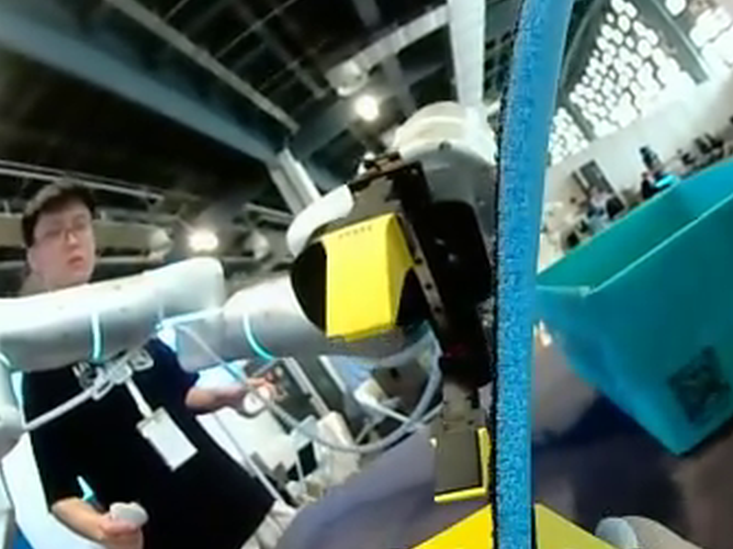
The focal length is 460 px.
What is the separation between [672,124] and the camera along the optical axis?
20.052 feet

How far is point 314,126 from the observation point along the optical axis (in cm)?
754.9

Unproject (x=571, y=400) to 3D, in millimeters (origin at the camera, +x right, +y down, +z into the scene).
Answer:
(238, 148, 489)

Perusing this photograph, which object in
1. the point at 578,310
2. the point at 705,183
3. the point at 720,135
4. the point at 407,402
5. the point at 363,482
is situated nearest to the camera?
the point at 578,310

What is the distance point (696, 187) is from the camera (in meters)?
0.504

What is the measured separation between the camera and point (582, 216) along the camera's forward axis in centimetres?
716.1

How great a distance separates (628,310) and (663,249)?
48 mm

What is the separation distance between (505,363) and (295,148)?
314.32 inches

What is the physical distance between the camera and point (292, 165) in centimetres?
748.8

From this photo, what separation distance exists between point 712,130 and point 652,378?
7720 millimetres

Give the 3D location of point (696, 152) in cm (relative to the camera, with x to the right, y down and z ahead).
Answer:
(504.6, -218.5, 585.1)

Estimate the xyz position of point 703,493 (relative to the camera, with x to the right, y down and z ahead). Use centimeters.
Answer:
(19.8, 13.3, 20.2)

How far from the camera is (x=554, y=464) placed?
38.3 cm

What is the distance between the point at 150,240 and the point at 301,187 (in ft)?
8.921

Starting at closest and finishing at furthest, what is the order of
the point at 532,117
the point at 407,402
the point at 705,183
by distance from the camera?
the point at 532,117 < the point at 705,183 < the point at 407,402

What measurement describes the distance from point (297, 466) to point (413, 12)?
20.094 ft

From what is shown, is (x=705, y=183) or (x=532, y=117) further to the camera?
(x=705, y=183)

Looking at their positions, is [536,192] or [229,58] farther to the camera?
[229,58]

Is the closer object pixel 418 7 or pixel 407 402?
pixel 407 402

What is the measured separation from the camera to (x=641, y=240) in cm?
57.6

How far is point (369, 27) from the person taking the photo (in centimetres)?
620.6

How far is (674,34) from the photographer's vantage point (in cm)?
551.6

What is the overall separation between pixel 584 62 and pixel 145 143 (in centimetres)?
753.3
